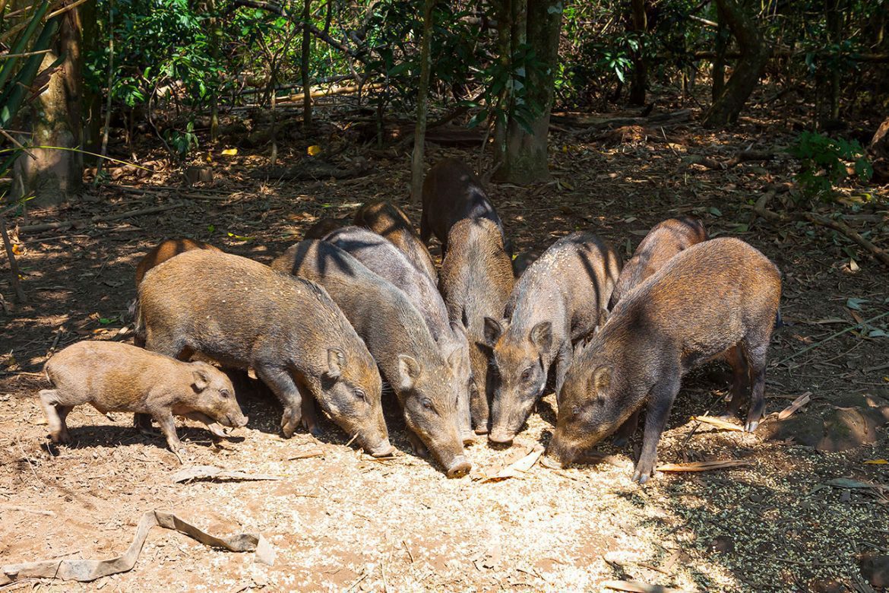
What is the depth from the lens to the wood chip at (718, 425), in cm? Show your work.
Opposite edges: (694, 417), (744, 431)
Actual span parallel to the image plane ≈ 36.2 cm
Apparent span = √((744 − 694)² + (431 − 417)²) = 52 px
Focal length ≈ 810 px
Distance from the camera = focal length × actual span ÷ apparent span = 810 × 36.2 ÷ 52 = 563.9 cm
